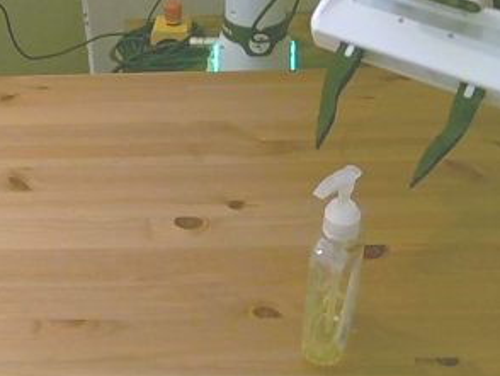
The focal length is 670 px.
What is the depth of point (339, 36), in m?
0.615
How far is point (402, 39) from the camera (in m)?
0.593
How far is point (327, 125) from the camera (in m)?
0.590
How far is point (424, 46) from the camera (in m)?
0.585
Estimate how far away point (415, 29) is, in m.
0.594
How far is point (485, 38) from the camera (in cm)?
57.4
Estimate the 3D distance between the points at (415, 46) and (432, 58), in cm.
1.8
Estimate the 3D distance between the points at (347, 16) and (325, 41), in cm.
3.2
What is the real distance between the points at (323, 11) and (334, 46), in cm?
3.6
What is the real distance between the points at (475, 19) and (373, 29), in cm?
8.5
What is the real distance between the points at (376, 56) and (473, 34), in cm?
8.4
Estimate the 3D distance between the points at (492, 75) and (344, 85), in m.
0.120
